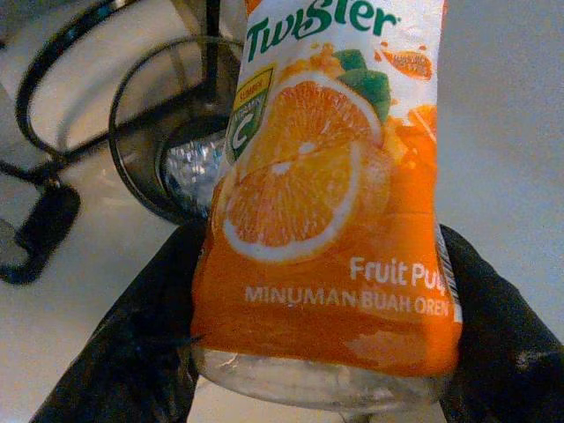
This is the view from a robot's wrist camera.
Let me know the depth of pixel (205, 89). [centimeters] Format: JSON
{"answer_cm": 59.8}
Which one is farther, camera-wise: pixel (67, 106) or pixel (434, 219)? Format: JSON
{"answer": "pixel (67, 106)"}
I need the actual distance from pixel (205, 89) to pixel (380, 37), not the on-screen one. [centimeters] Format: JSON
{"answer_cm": 56.8}
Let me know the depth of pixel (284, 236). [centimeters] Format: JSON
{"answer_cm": 6.2}
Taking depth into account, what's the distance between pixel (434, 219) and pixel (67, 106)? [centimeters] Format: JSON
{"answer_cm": 60.8}
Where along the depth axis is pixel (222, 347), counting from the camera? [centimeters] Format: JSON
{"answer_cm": 6.1}
